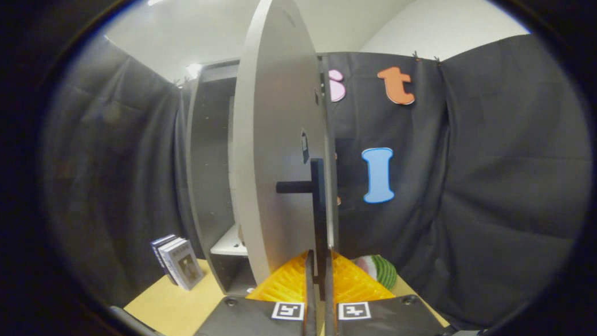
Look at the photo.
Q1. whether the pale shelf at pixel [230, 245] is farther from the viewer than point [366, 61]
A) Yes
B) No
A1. B) No

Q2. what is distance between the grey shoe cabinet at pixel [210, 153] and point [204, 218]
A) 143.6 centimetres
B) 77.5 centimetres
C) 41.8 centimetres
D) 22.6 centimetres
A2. D) 22.6 centimetres

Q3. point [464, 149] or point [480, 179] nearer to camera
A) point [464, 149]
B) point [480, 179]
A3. B) point [480, 179]

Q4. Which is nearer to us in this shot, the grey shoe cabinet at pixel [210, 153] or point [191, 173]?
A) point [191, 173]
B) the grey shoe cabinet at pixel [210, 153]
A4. A) point [191, 173]

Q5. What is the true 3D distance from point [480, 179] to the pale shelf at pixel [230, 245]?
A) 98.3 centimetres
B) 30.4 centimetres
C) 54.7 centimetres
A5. A) 98.3 centimetres

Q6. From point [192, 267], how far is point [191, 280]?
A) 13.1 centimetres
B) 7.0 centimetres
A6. B) 7.0 centimetres

